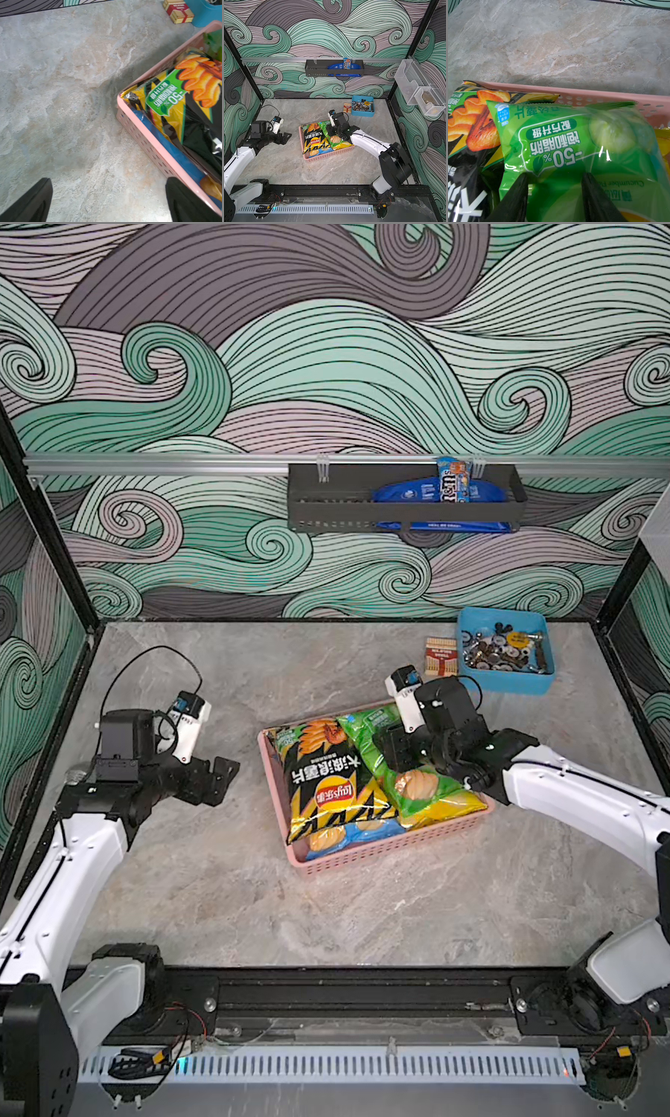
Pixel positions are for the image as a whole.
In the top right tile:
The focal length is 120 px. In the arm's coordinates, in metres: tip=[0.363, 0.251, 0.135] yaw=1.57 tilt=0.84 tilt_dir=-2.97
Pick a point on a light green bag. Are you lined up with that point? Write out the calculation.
Light green bag: pixel (564, 146)
Going straight down, the gripper lands at: (553, 180)
Offset right in the picture ≈ 0.010 m
Offset up in the picture ≈ 0.023 m
Picture right, in the arm's axes = (cos(yaw), sin(yaw)) = (cos(1.57), sin(1.57)) = (0.001, 1.000)
Picture up, in the arm's axes = (-sin(yaw), cos(yaw)) = (-1.000, 0.001)
Move = offset right × picture right + offset up × picture up = 0.010 × (0.001, 1.000) + 0.023 × (-1.000, 0.001) = (-0.023, 0.010) m
Target = tip + move = (0.363, 0.251) + (-0.023, 0.010) = (0.340, 0.261) m
Distance to move = √((-0.023)² + 0.010²) = 0.025 m
Lined up (within 0.02 m)? 0.025 ≥ 0.02, so no
